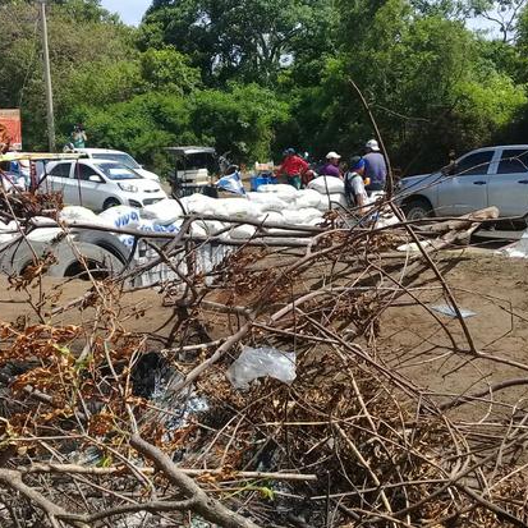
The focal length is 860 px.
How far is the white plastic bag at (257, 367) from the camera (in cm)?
407.8
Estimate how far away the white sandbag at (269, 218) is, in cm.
1070.3
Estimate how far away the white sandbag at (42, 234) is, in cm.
879.7
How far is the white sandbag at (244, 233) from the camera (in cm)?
946.1
